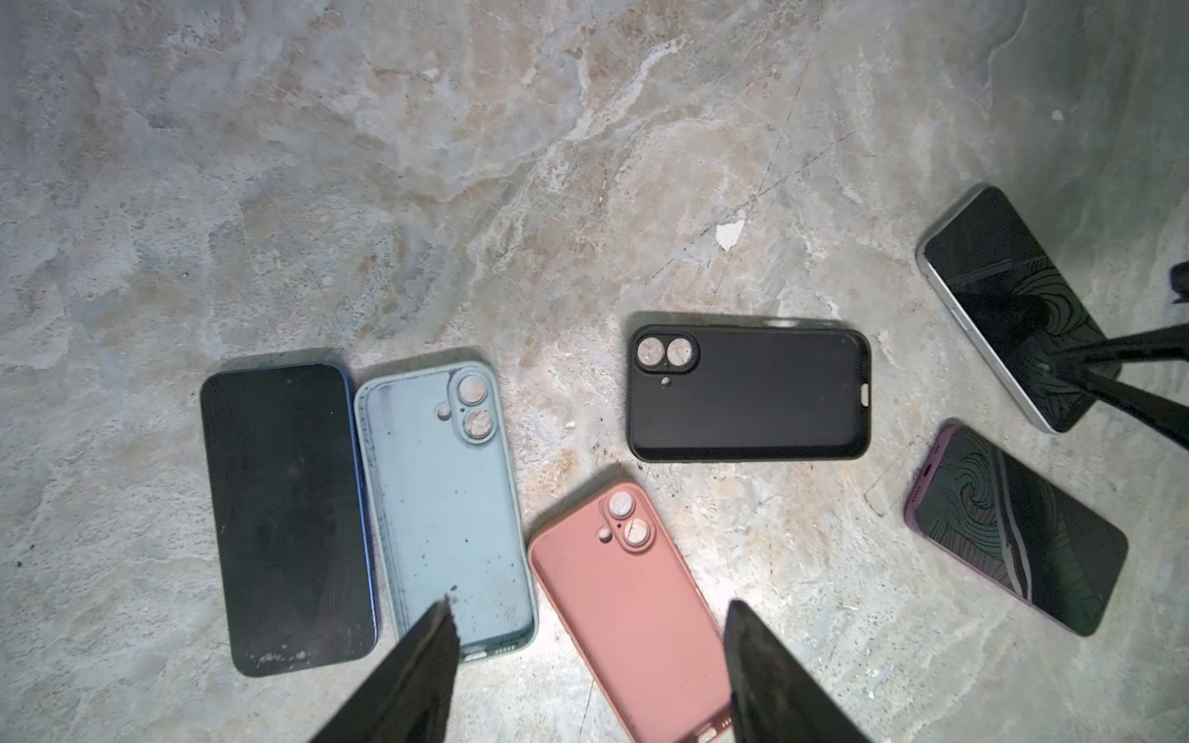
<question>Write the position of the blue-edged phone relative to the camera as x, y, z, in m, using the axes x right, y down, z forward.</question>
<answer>[-0.151, 0.063, 0.214]</answer>
